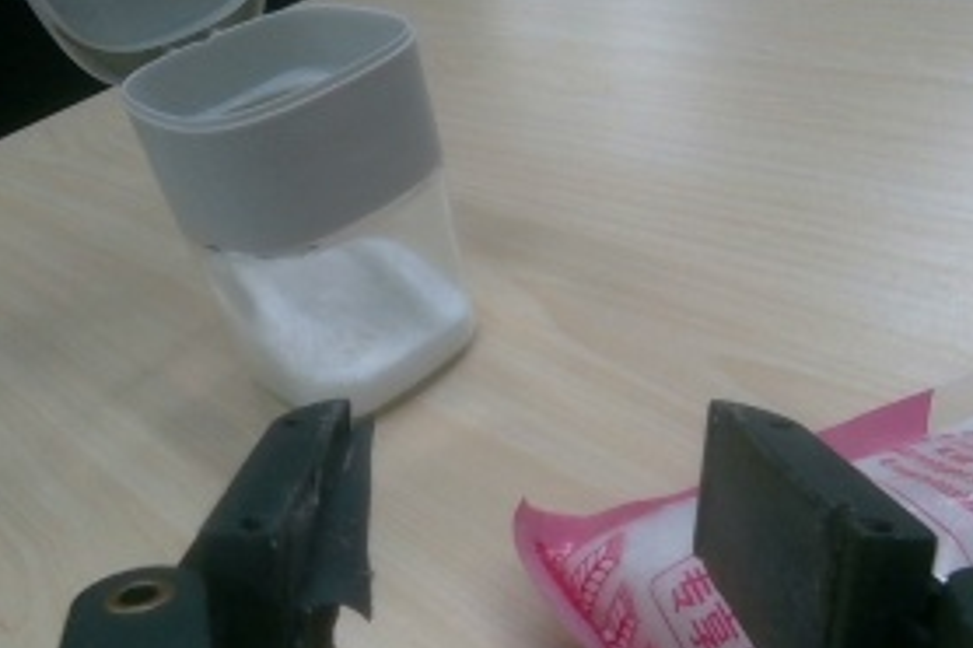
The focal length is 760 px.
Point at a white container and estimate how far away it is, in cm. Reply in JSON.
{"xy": [281, 113], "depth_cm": 18.2}
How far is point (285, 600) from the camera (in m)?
0.070
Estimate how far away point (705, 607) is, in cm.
14.0
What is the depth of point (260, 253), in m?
0.203
